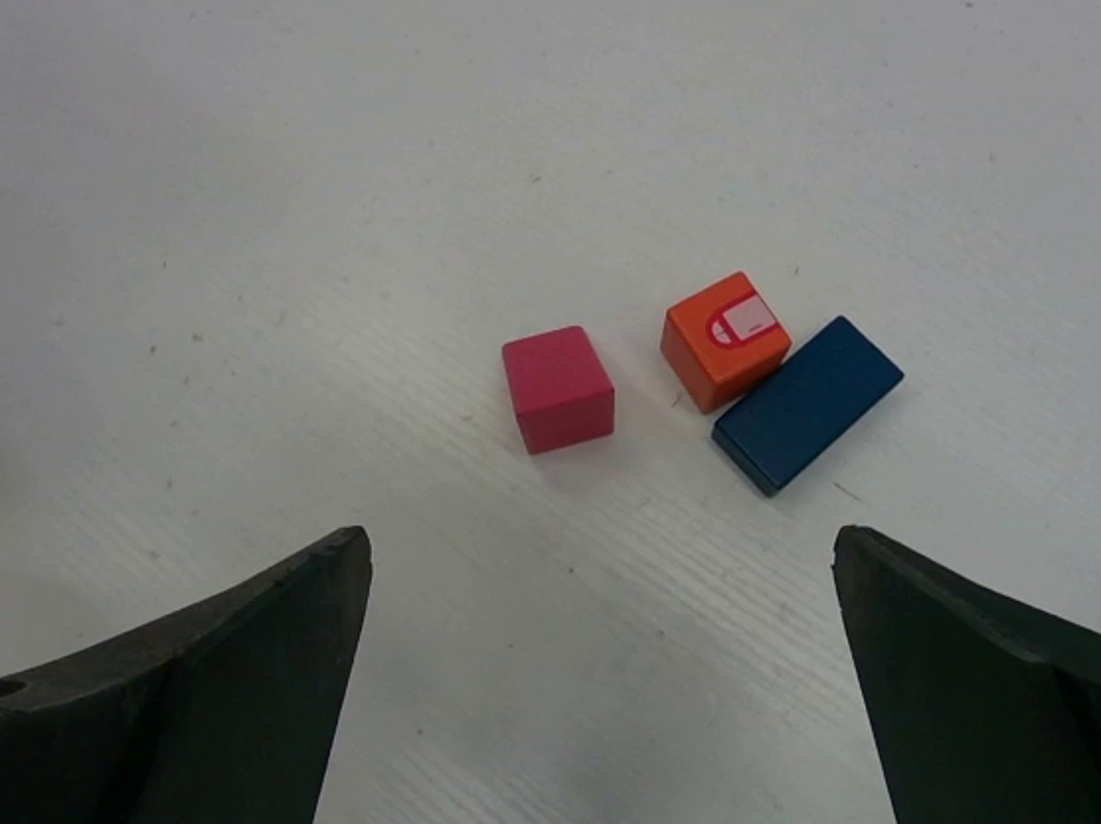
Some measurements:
### How much is the width of the orange-red cube at (724, 340)? Tell me briefly.
Close to 4 cm.

### Report the longest visible dimension of the blue block at (789, 419). Tell me briefly.
About 6 cm.

### Say the depth of the orange-red cube at (724, 340). Tell me briefly.
Looks like 24 cm.

### teleop here, will the blue block at (789, 419) fit between the pads at 4.4 cm open? (yes/no)
yes

### What width must the gripper clear to close on the magenta cube at (562, 386)? Tell me briefly.
Looks like 3 cm.

### Looking at this photo, what's the depth of the magenta cube at (562, 386)? Answer in a sentence.
I'd estimate 23 cm.

